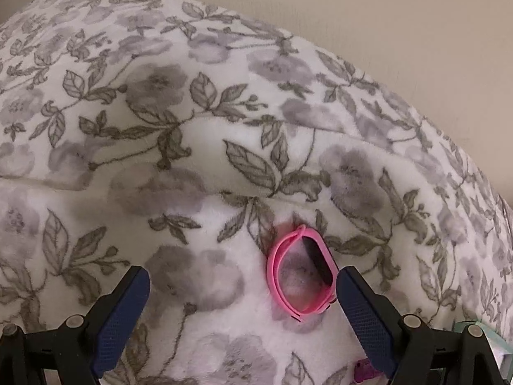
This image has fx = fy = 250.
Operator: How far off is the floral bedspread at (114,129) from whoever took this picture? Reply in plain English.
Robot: It's about 19.6 centimeters away.
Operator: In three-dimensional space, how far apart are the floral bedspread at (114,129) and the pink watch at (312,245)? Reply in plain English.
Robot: Around 19.0 centimeters, point to point.
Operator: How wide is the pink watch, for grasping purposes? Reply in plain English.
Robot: I'd say 4.9 centimeters.
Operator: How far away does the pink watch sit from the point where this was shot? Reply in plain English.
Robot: It's about 18.7 centimeters away.
